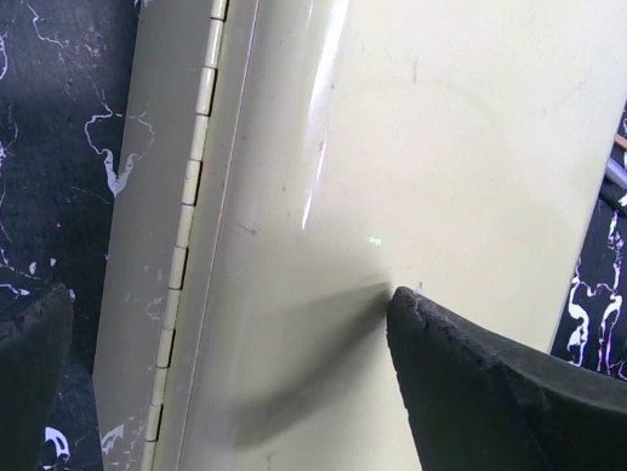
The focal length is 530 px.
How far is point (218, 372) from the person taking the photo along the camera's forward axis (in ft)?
0.442

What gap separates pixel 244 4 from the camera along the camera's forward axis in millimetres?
128

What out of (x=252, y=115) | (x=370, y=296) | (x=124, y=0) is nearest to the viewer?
(x=252, y=115)

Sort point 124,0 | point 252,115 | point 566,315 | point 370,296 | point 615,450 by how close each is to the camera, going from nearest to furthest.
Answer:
point 615,450 → point 252,115 → point 370,296 → point 124,0 → point 566,315

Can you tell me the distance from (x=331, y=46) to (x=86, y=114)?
206 millimetres

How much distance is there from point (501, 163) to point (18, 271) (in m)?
0.259

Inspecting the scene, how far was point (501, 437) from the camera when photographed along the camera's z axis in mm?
96

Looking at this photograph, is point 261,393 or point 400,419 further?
point 400,419

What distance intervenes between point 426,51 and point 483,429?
9.0 cm

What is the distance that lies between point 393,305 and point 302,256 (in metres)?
0.032

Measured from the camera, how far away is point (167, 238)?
15.6 centimetres

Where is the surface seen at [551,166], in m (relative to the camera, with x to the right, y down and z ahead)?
(0.075, -0.022, 0.179)

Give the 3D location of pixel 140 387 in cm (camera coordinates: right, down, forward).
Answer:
(-5.8, 5.1, 16.9)

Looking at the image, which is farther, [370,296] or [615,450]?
[370,296]

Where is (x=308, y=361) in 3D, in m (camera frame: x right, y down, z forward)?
(-0.002, 0.034, 0.144)

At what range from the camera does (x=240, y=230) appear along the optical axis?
5.06 inches

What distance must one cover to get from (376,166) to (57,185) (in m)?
0.216

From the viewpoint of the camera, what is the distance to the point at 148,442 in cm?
15.5

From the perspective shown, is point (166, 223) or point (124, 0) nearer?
point (166, 223)

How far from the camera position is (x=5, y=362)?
0.307ft

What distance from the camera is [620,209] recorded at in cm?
49.1

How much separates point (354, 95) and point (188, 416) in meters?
0.095

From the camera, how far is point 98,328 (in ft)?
1.007
